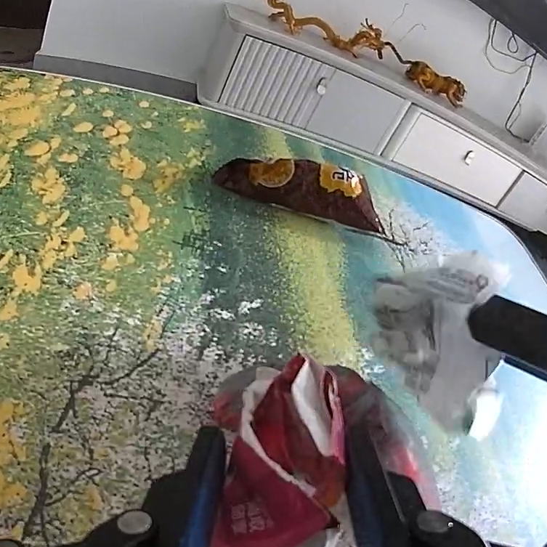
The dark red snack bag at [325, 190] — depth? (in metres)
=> Approximately 0.266 m.
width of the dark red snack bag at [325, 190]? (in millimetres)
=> Approximately 34 mm.
